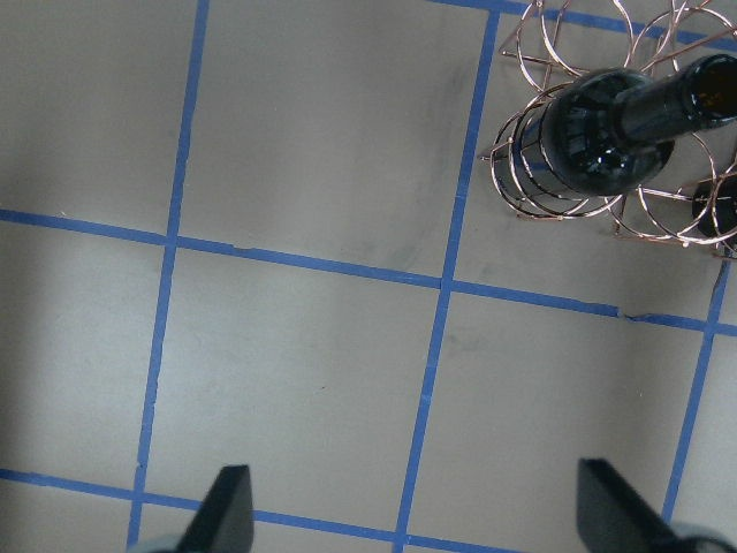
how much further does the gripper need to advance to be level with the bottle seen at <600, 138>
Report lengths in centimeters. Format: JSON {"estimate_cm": 13.5}
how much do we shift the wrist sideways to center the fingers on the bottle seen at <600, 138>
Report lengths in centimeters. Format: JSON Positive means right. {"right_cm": 11.0}
